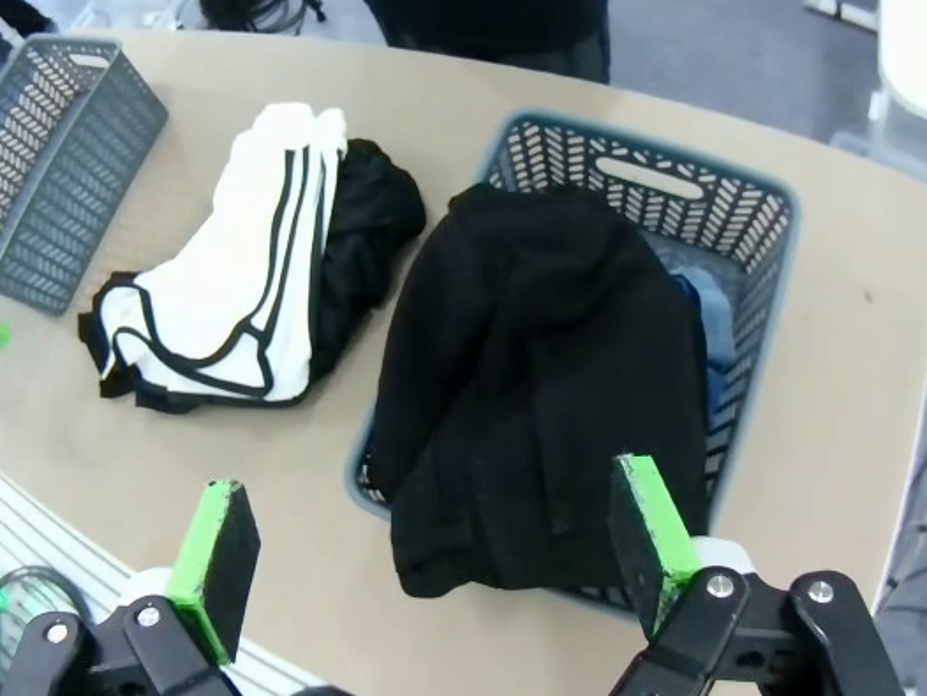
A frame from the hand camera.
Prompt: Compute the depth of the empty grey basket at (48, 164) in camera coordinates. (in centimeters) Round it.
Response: about 54 centimeters

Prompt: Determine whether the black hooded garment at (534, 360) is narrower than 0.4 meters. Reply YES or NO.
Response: YES

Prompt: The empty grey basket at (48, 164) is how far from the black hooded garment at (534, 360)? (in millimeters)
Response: about 524 millimeters

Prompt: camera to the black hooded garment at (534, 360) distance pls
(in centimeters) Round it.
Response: about 35 centimeters

